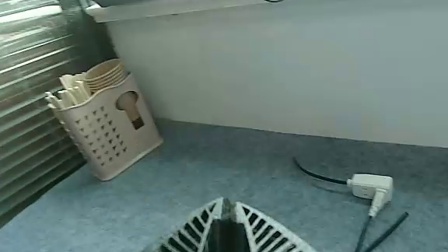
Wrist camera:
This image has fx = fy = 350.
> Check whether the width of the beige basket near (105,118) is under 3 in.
no
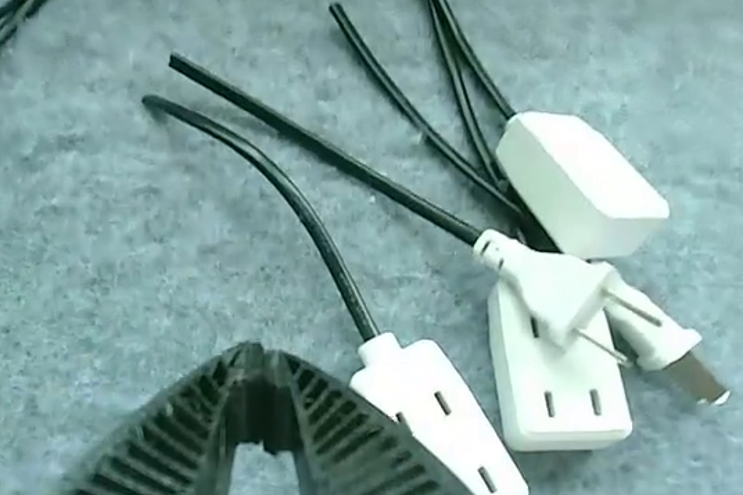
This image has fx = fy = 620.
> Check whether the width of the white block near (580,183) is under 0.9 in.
no
